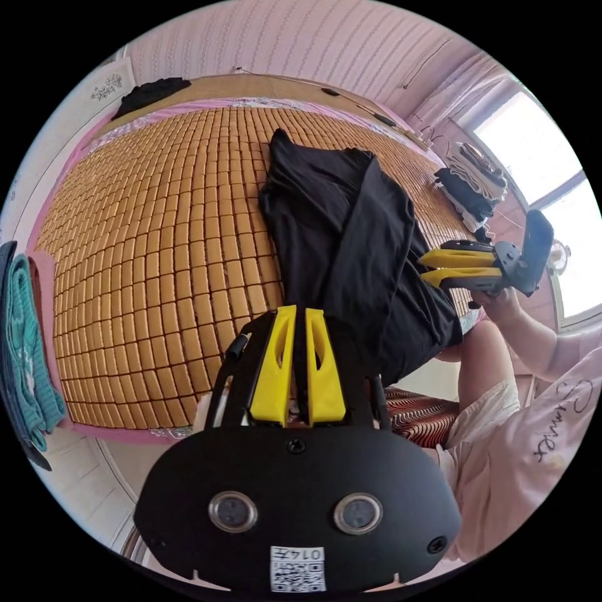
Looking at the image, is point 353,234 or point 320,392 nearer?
point 320,392

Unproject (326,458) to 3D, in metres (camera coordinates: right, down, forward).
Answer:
(0.007, 0.047, 0.042)

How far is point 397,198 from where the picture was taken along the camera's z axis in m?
0.422

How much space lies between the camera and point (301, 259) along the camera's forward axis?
0.292 metres

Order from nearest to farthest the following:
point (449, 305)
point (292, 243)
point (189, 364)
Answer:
point (189, 364) < point (292, 243) < point (449, 305)

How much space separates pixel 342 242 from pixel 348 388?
31.2cm

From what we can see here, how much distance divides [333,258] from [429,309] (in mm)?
282

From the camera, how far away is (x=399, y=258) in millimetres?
371

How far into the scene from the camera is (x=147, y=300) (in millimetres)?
217

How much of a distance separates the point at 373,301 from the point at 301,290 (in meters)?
0.144

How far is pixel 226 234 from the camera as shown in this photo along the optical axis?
27.3 cm

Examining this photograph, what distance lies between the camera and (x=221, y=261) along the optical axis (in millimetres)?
263

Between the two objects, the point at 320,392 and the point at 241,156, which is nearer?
the point at 320,392

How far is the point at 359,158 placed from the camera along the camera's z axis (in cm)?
43.9

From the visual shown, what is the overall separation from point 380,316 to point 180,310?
0.348m

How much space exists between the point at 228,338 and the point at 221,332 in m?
0.015

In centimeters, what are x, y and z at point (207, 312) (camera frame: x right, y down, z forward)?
(-14.4, 0.9, 24.2)

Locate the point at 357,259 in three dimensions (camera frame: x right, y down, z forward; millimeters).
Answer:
(109, -94, 335)

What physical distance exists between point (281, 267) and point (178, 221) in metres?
0.216

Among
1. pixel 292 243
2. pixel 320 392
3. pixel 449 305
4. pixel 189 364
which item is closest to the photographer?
pixel 320 392

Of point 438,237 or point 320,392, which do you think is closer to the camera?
point 320,392

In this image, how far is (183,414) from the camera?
0.649 ft

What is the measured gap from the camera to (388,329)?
32.1 centimetres
